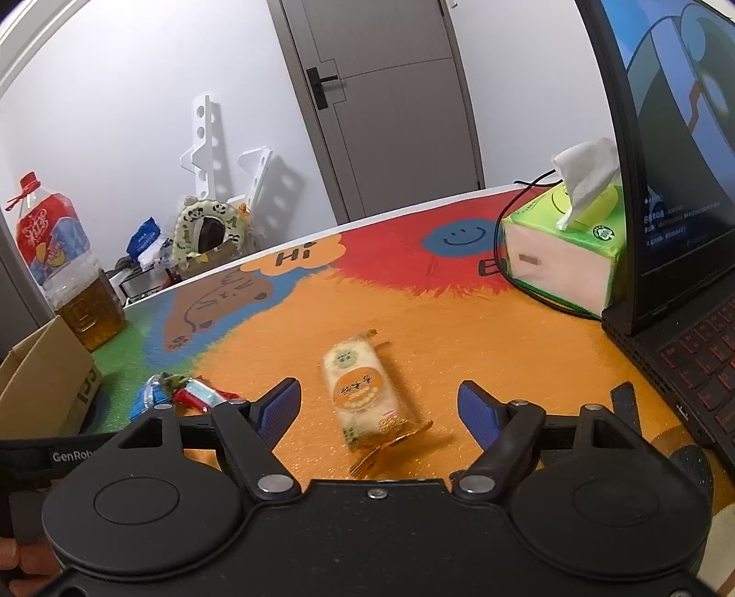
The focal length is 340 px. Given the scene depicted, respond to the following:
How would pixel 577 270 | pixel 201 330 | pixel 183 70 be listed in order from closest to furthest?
pixel 577 270
pixel 201 330
pixel 183 70

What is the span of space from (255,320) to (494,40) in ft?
4.600

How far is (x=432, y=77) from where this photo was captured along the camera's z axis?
1.473 m

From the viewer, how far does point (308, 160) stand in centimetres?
166.8

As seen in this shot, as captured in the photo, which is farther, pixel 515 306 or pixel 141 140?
pixel 141 140

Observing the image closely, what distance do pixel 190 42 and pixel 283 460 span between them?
198.7cm

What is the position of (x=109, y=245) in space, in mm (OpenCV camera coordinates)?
(-1763, -378, 1735)

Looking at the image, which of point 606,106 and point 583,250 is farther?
point 606,106

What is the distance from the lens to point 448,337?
9.56 inches

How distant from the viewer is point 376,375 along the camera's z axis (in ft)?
0.643

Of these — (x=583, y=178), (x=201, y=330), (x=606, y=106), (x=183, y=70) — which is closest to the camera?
(x=583, y=178)

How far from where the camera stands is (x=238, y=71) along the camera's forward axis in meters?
1.347

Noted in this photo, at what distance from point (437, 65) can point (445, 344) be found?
1747 millimetres

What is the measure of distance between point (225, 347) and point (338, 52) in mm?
1663

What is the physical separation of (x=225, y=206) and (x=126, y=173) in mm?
850

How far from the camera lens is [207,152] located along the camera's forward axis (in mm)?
1479

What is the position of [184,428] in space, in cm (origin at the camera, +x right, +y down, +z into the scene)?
(-5.4, 3.5, 8.1)

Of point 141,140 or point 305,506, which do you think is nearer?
point 305,506

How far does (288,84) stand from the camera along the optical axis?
56.28 inches

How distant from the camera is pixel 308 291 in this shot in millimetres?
349

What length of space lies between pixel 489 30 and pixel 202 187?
5.098 ft

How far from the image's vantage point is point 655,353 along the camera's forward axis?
0.151 metres

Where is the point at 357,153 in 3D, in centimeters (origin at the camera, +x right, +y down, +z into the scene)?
(-10.3, -78.0, 167.3)
